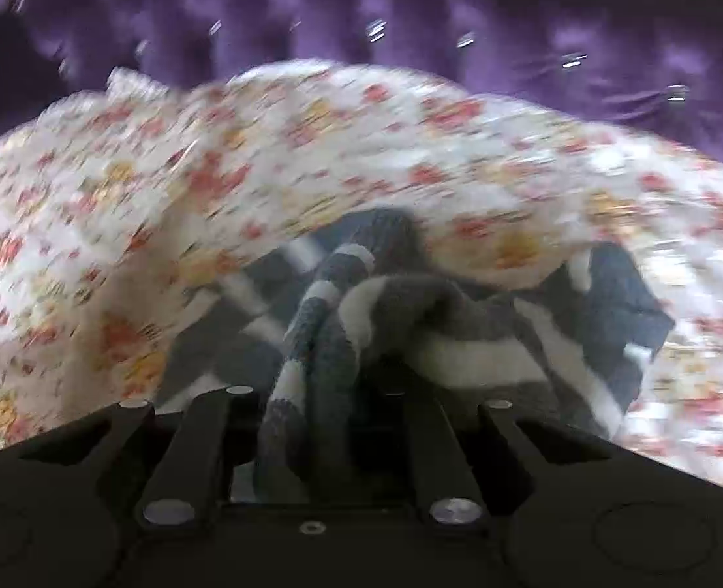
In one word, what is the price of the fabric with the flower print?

Unknown.

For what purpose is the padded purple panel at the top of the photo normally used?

It is normally used as a headboard, providing a cushioned surface to lean against at the end of a bed.

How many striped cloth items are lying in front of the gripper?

One striped item.

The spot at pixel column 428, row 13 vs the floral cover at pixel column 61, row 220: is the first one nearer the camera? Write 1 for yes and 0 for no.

0

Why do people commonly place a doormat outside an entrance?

A doormat allows people to wipe dirt and moisture from their shoes before they enter.

